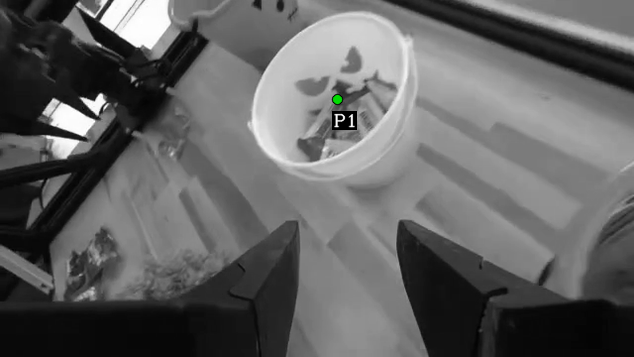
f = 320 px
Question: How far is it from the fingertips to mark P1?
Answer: approximately 27.0 cm

